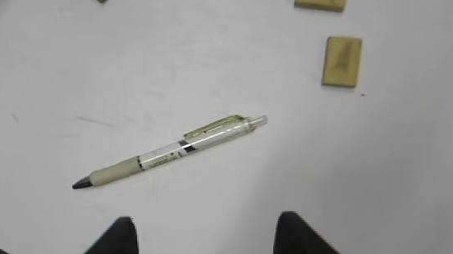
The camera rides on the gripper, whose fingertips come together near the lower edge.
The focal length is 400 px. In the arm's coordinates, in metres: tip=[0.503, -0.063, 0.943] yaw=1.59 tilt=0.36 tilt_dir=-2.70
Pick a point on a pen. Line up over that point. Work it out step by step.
Pen: pixel (169, 152)
Going straight down, the gripper lands at: (238, 175)
Gap right in the image: about -0.047 m
Gap up in the image: about 0.017 m
Image right, in the arm's axes = (cos(yaw), sin(yaw)) = (cos(1.59), sin(1.59)) = (-0.019, 1.000)
Image up, in the arm's axes = (-sin(yaw), cos(yaw)) = (-1.000, -0.019)
Move = gap right * image right + gap up * image up = -0.047 * (-0.019, 1.000) + 0.017 * (-1.000, -0.019) = (-0.016, -0.047) m
New position = tip + move = (0.503, -0.063) + (-0.016, -0.047) = (0.487, -0.110) m
Length of the move = sqrt((-0.016)^2 + (-0.047)^2) = 0.050 m
Lined up before moving (within 0.02 m)? 0.050 >= 0.02, so no
